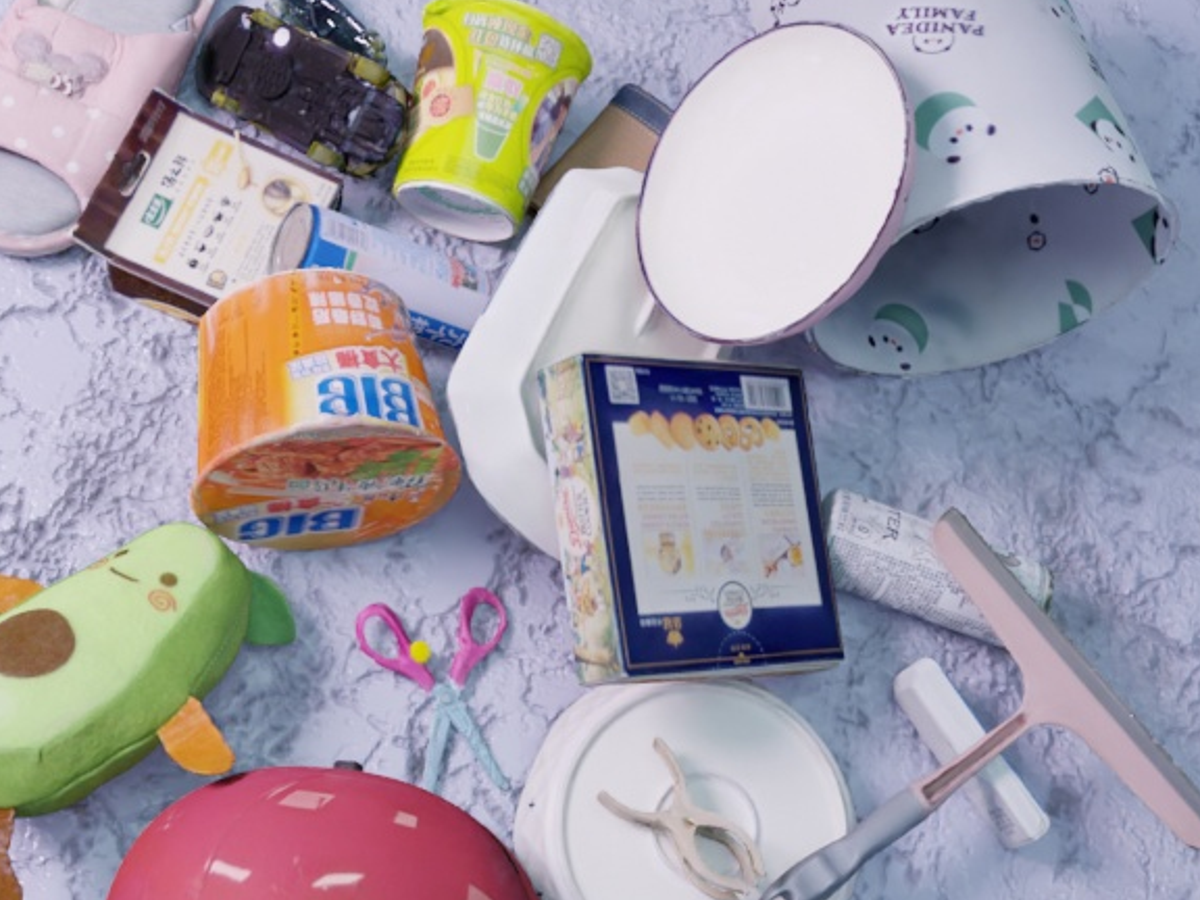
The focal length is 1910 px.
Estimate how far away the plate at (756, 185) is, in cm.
108.8
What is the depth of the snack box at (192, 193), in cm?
114.4
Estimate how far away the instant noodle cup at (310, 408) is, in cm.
107.9
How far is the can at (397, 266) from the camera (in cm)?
113.3
